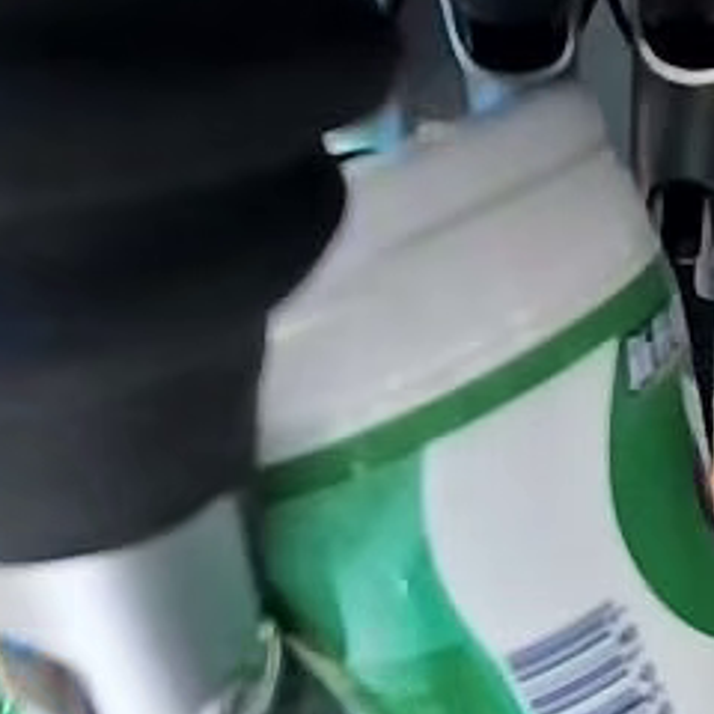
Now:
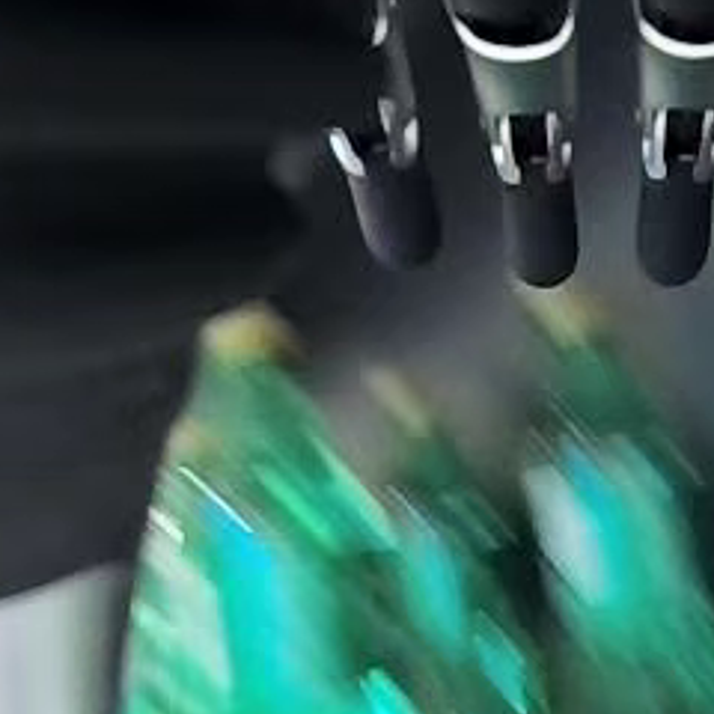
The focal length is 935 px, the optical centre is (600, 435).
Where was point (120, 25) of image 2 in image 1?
on the gripper
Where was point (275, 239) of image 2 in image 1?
on the gripper
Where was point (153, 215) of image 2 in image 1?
on the gripper
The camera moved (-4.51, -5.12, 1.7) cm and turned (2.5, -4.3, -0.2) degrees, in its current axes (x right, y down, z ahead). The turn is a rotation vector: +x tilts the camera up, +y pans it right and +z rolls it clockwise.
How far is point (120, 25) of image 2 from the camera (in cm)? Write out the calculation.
In image 1: it moves with the camera, so can't triangulate
Depth by eye ≈ 5.3 cm
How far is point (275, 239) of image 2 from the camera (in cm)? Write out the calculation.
In image 1: it moves with the camera, so can't triangulate
Depth by eye ≈ 7.1 cm
